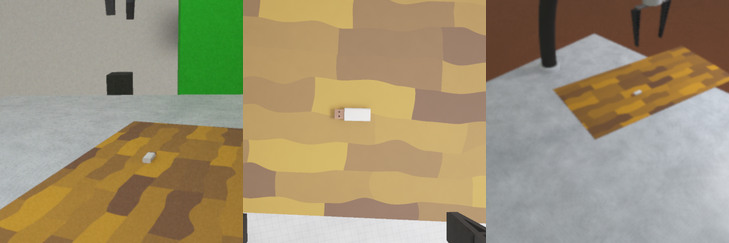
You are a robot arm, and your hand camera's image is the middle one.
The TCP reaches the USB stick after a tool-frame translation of 1 cm right, 5 cm up and 24 cm forward.
